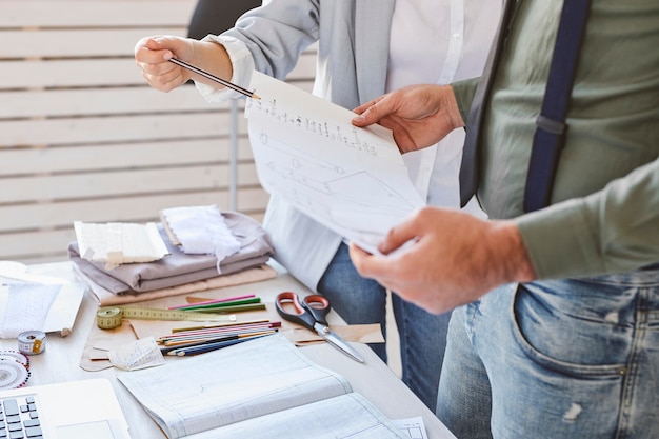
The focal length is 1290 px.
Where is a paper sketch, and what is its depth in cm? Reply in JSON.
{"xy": [327, 163], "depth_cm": 181.6}
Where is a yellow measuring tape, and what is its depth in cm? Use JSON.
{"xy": [152, 314], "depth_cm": 213.2}
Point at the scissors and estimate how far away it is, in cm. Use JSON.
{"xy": [314, 318], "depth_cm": 213.2}
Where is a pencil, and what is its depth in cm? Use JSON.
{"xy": [211, 346], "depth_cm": 204.7}
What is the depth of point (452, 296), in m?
1.570
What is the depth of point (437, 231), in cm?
156.7
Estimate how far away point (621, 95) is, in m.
1.676
